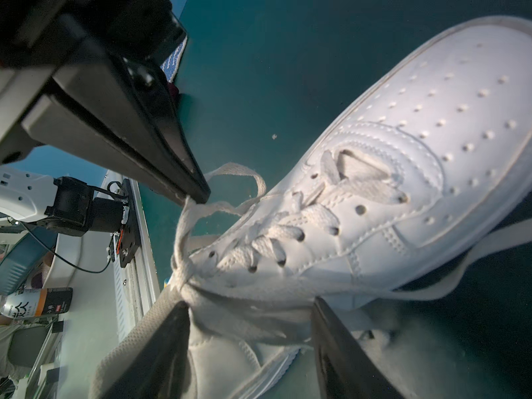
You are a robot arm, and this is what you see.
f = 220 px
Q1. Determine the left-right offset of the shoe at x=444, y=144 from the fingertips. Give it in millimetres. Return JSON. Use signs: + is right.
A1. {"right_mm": 75}

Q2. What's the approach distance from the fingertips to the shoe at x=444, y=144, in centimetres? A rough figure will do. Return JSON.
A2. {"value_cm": 2}

